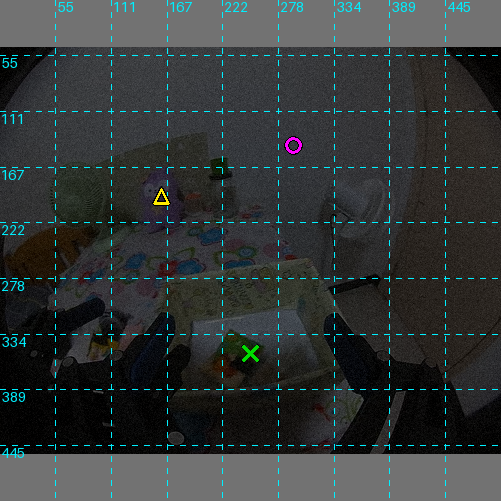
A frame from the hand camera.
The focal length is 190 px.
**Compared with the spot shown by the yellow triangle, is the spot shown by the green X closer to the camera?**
Yes

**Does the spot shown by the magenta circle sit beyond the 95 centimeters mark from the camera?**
No

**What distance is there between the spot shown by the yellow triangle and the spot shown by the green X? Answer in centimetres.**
53.3

